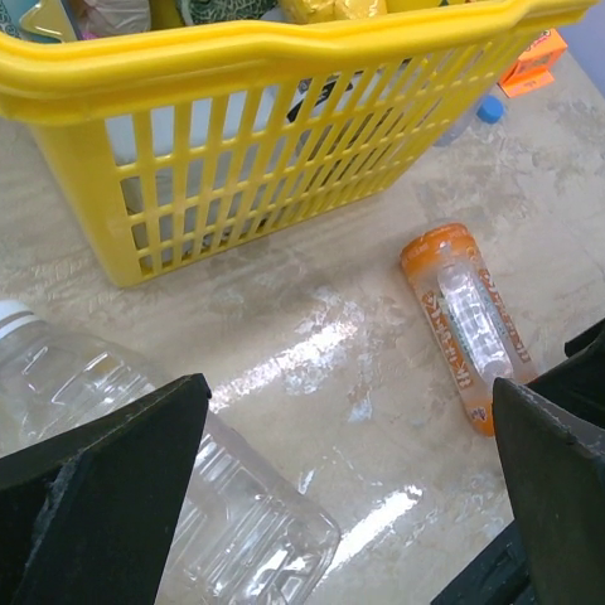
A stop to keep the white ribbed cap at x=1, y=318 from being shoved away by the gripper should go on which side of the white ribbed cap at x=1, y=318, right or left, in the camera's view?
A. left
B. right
A. left

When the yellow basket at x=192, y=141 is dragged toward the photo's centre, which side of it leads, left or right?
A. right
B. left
A. right

